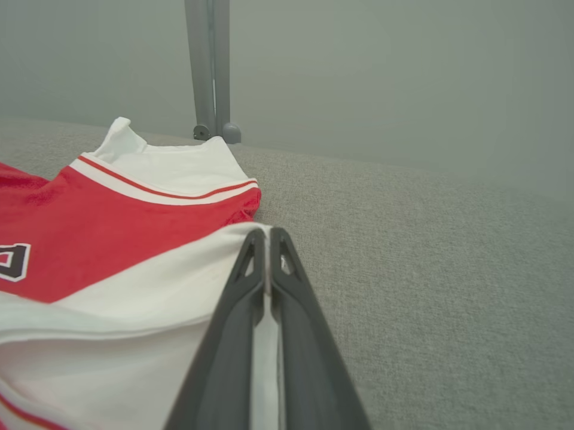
- Estimate the camera's range to the grey post seen at (210,65). Tell me briefly.
- Looks like 50.3 centimeters.
- For this image, is the camera closer to point (404,394) or not, when compared with point (332,55)? Write 1 for yes and 0 for no.
- 1
- In three-dimensional space, how far apart are point (17,226) and the grey post seen at (210,65)? Tell me briefly.
- approx 43.0 centimeters
- Which has the lower depth value, point (553,328) or point (250,75)? Answer in a sentence.
- Point (553,328) is in front.
- Point (241,177) is less than 40 centimeters from camera, true? Write 1 for yes and 0 for no.
- 1
- Distance from point (18,30) to point (404,394)? Answer in a sentence.
- It comes to 75.7 centimeters.
